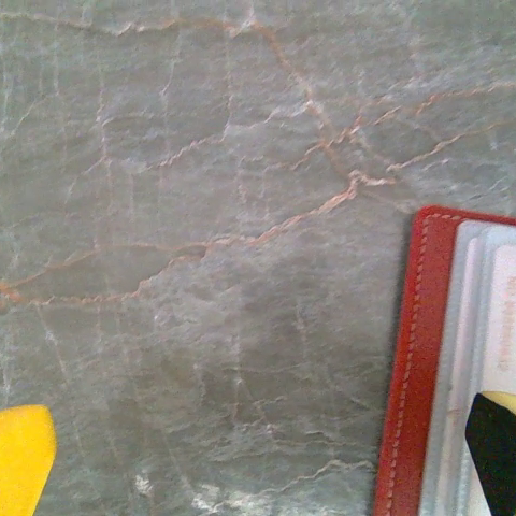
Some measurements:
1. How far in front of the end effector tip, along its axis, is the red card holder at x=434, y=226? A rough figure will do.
6 cm
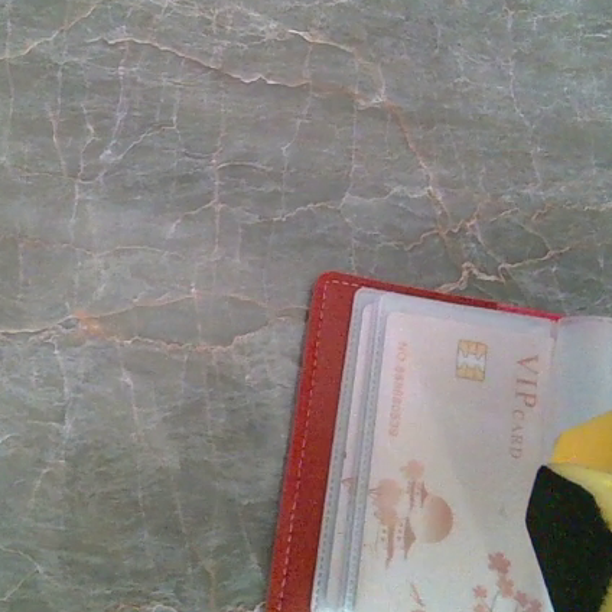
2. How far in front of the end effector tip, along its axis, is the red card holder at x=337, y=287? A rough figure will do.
9 cm
